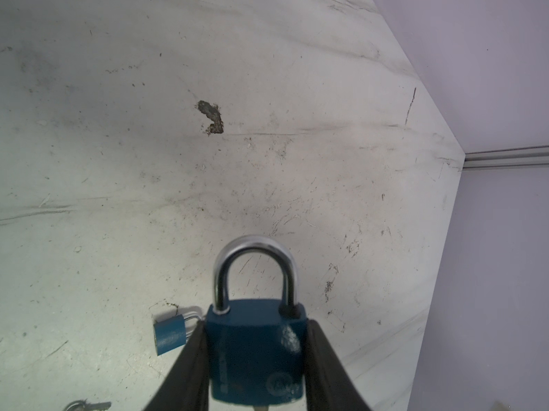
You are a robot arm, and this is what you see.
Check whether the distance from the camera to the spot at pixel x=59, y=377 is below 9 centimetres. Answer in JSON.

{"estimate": false}

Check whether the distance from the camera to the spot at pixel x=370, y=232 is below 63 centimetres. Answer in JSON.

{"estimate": true}

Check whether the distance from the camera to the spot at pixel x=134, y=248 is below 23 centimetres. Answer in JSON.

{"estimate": true}

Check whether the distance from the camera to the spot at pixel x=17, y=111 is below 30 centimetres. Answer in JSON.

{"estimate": true}

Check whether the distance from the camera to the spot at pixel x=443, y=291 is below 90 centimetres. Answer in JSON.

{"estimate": true}

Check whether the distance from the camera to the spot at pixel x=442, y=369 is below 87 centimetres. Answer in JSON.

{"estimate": true}

